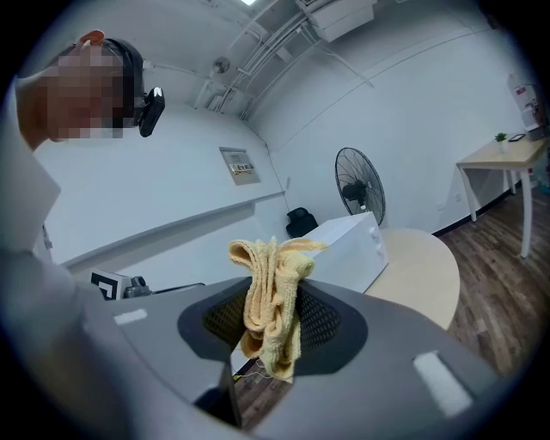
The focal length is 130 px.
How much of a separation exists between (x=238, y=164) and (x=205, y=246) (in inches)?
40.99

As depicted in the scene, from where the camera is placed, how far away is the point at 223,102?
1469mm

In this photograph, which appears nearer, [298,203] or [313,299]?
[313,299]

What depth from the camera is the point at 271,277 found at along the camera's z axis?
0.089 metres

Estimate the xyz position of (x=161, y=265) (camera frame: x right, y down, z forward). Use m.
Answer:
(-0.853, 0.383, 0.736)

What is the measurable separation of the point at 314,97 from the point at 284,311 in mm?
2148

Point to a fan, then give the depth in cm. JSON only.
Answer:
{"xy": [360, 193], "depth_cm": 105.4}

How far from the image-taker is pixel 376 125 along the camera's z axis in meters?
1.092

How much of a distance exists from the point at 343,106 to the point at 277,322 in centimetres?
199.4

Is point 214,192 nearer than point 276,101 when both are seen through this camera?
Yes

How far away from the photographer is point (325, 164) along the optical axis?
1583 millimetres

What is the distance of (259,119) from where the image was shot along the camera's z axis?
1.896 m

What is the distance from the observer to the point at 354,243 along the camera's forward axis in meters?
0.397

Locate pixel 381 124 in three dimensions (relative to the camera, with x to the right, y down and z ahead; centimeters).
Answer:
(120.5, -103.6, 105.1)

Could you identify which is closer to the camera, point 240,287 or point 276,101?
point 240,287

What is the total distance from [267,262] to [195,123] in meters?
1.874

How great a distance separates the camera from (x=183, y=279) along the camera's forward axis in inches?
31.82

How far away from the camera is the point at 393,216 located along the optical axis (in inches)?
49.79
